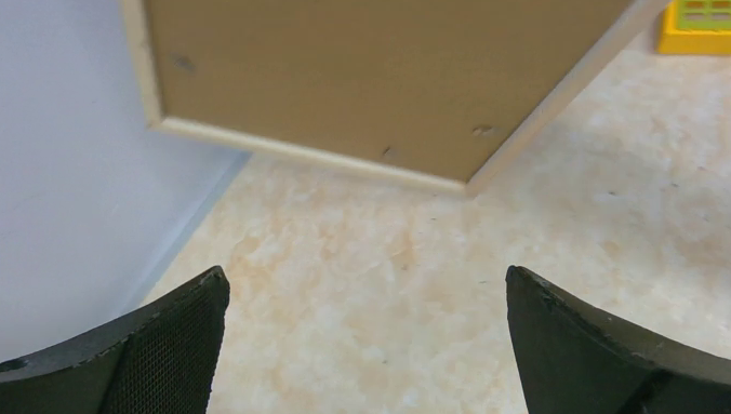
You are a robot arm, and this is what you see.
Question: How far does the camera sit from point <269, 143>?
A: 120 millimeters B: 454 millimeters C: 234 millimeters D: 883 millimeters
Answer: B

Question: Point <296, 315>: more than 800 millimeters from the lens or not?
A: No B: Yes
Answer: A

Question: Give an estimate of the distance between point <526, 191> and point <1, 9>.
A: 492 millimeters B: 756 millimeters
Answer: A

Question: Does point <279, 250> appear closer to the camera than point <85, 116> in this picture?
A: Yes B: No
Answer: B

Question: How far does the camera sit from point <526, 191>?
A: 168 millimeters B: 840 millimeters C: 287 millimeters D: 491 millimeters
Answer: D

